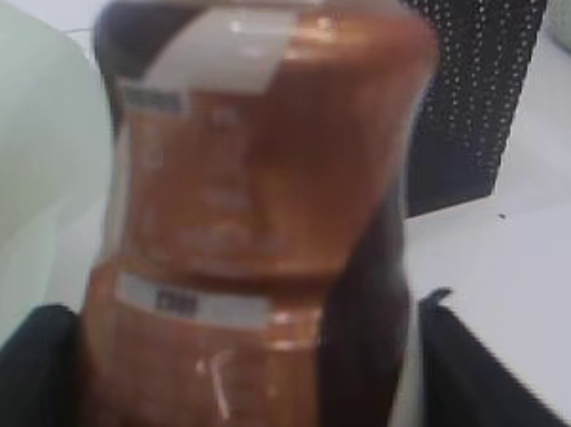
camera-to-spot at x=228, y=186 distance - 8 cm
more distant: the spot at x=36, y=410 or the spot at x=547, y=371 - the spot at x=547, y=371
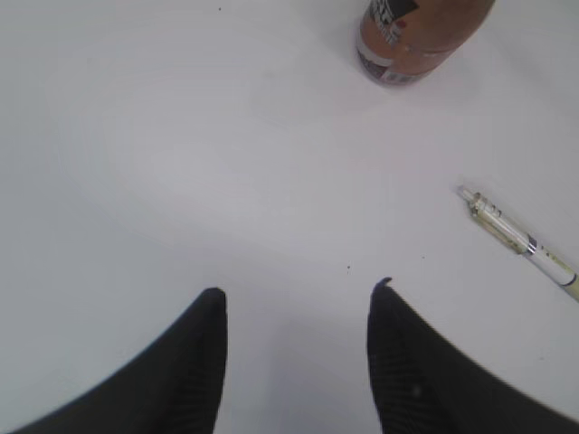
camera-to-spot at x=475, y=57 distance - 31 cm
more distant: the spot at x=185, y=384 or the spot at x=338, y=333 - the spot at x=338, y=333
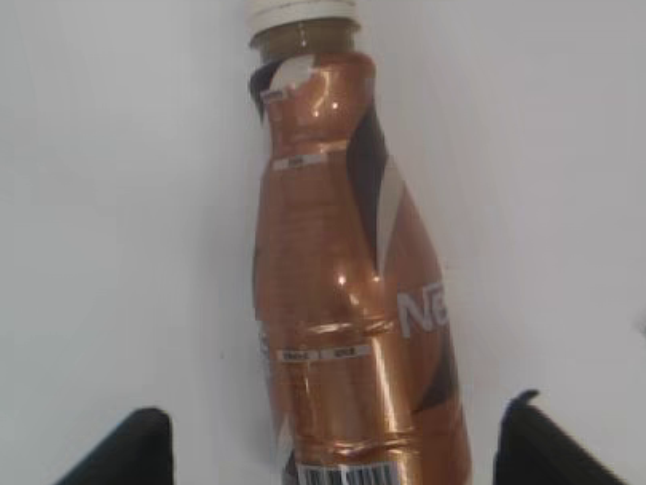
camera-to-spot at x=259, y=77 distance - 22 cm
